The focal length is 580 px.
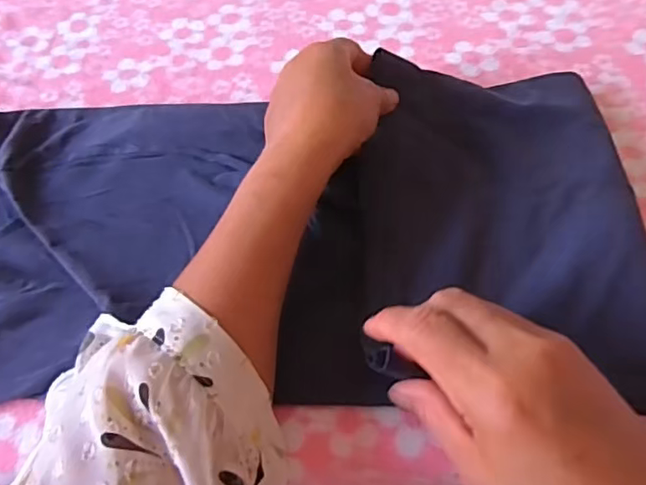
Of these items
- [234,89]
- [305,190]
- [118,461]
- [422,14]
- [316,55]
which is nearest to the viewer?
[118,461]

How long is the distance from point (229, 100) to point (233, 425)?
282mm

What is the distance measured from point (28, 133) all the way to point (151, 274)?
172 millimetres

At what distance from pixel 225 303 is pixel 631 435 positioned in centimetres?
18.0

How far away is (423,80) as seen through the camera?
17.08 inches

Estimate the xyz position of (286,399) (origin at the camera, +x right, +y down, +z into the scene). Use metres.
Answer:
(-0.021, 0.085, 0.325)

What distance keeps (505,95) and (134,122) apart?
280 millimetres

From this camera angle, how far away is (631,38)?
49.1cm

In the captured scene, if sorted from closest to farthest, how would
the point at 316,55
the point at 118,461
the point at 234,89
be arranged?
the point at 118,461 < the point at 316,55 < the point at 234,89

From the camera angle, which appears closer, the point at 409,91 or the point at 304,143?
the point at 304,143

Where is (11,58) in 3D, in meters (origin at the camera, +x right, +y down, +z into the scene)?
(-0.288, -0.170, 0.511)

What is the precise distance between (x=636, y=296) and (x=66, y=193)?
0.37 meters

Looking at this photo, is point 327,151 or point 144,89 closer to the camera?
point 327,151

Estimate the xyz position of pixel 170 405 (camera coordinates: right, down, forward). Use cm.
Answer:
(-6.8, 7.1, 25.8)

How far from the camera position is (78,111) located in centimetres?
46.0

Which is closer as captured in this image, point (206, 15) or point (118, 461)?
point (118, 461)

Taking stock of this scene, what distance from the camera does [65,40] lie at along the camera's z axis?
1.722 ft

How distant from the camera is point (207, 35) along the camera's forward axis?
519 millimetres

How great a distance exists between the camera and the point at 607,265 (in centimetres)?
33.9

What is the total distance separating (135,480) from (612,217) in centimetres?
29.5

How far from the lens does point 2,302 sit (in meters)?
0.35

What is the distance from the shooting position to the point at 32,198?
0.40 meters

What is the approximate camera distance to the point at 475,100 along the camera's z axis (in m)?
0.43
